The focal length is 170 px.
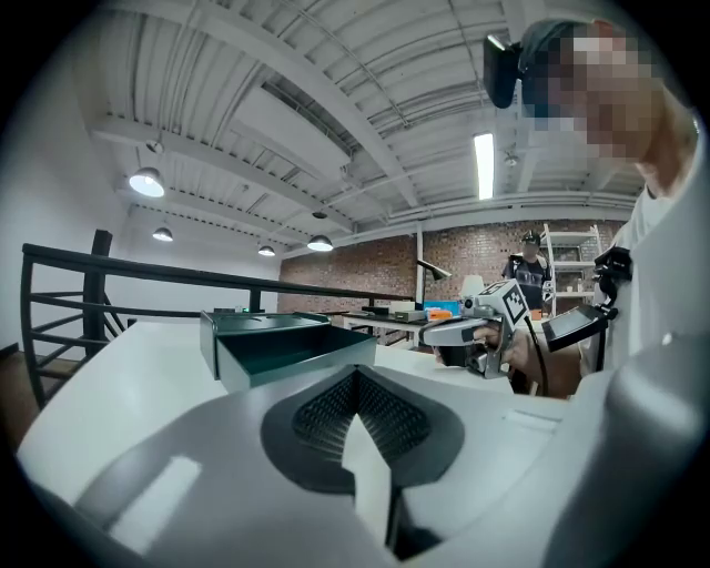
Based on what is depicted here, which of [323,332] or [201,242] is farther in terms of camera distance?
[201,242]

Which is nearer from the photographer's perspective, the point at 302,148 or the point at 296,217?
the point at 302,148

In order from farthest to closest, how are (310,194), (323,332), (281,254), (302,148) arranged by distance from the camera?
(281,254), (310,194), (302,148), (323,332)

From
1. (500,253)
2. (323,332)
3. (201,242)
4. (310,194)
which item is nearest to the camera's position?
(323,332)

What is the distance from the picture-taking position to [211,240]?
13.738 ft

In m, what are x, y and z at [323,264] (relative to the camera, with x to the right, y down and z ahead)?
(-0.974, -0.564, 5.019)

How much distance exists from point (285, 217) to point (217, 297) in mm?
3234

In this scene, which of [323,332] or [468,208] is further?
[468,208]

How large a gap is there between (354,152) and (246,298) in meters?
5.319

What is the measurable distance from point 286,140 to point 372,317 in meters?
2.235

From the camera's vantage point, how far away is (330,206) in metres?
3.680

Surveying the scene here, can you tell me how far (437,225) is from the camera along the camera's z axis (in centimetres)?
317.7

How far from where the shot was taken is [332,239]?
4904 millimetres

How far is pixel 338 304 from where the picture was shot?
455.5 centimetres

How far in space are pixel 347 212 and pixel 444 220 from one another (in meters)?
2.215

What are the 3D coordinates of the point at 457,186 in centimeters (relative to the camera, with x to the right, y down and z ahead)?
(186.8, -176.3, 254.1)

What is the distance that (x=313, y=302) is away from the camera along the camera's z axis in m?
5.101

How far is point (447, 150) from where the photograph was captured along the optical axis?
1.830m

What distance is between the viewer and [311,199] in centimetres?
330.0

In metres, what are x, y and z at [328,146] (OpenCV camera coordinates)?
(-0.327, -1.689, 1.727)

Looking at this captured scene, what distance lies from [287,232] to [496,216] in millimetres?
5332

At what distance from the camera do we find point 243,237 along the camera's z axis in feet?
16.407

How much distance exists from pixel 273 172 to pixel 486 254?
4199 mm
